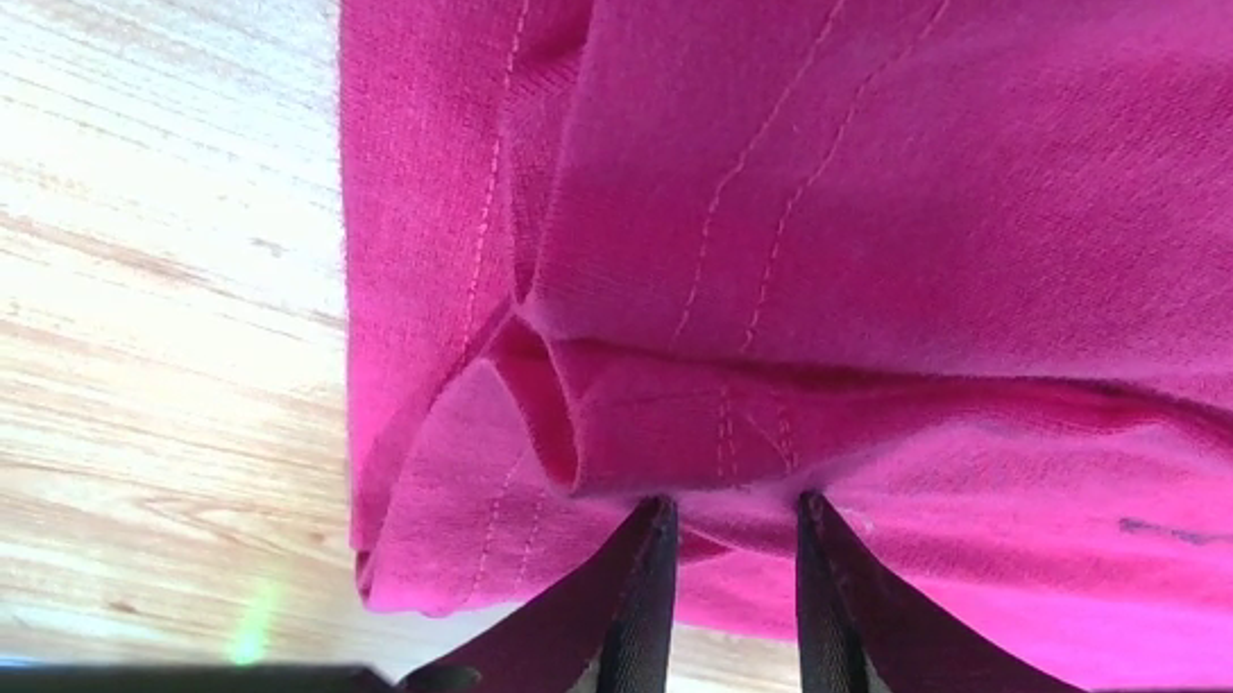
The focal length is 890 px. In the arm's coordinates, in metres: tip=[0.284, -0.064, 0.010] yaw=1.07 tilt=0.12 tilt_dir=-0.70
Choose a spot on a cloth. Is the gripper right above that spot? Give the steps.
Cloth: pixel (984, 193)
Where the gripper would land: (734, 513)
Offset right in the image ≈ 0.024 m
Offset up in the image ≈ 0.077 m
Image right, in the arm's axes = (cos(yaw), sin(yaw)) = (cos(1.07), sin(1.07)) = (0.480, 0.877)
Image up, in the arm's axes = (-sin(yaw), cos(yaw)) = (-0.877, 0.480)
Move = offset right × image right + offset up × image up = 0.024 × (0.480, 0.877) + 0.077 × (-0.877, 0.480) = (-0.056, 0.058) m
Goal = tip + move = (0.284, -0.064) + (-0.056, 0.058) = (0.228, -0.006) m
Length of the move = √((-0.056)² + 0.058²) = 0.081 m
Lined up (within 0.02 m)? 0.081 ≥ 0.02, so no
